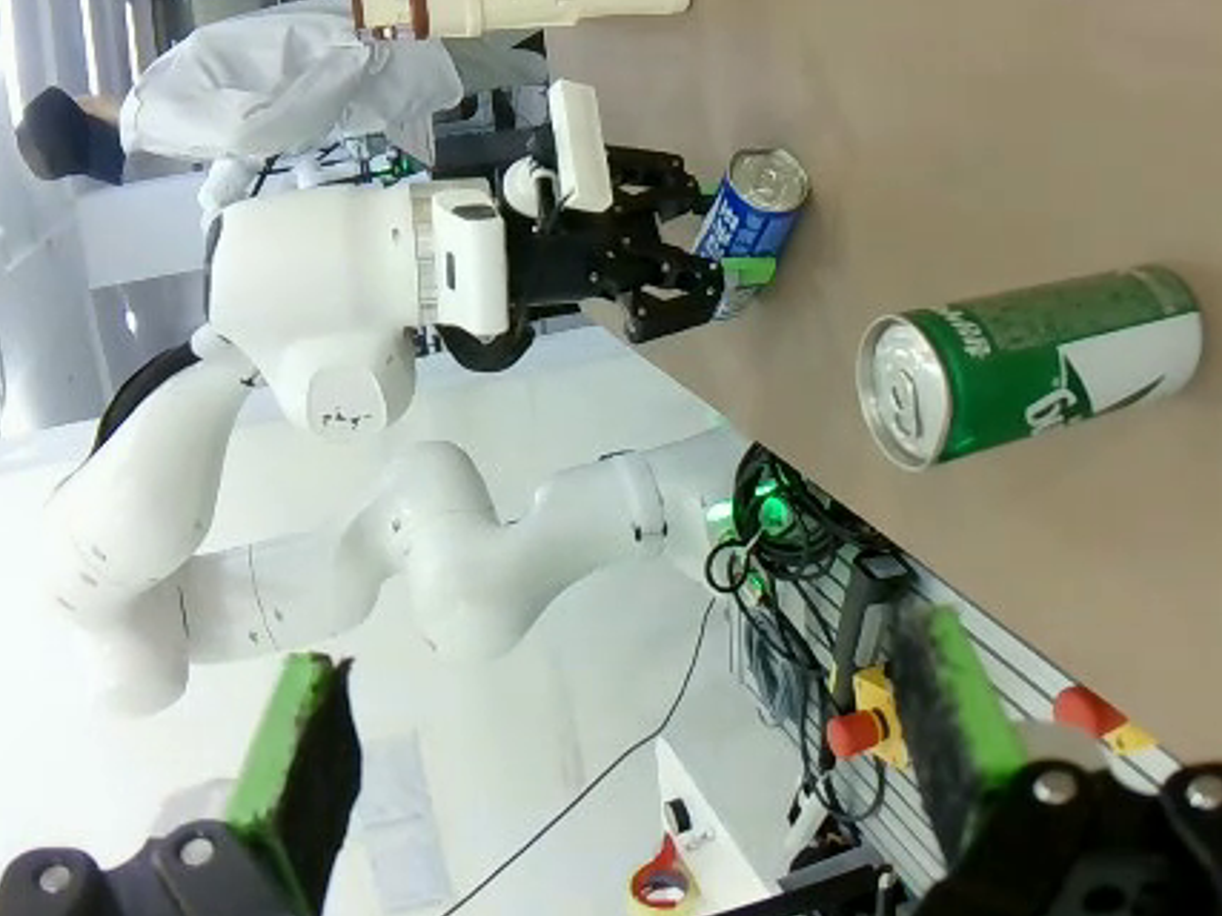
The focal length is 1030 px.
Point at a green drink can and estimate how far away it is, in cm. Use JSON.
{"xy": [960, 379], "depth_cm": 31.2}
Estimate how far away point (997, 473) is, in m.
0.502
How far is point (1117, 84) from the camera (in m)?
0.370
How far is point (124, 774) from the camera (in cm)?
191.7
